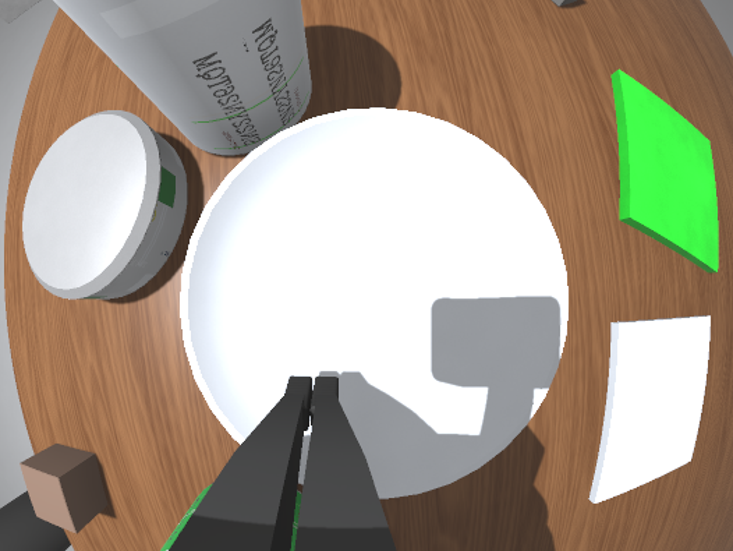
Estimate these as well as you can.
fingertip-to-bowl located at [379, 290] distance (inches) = 1.9
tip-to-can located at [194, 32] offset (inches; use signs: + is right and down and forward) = [-1.0, -4.3, -0.9]
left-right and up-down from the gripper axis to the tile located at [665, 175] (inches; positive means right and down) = [+8.2, -3.9]
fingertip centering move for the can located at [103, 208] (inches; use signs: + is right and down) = [-3.3, -2.6]
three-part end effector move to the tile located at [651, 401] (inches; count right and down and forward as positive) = [+7.6, +1.4, +0.6]
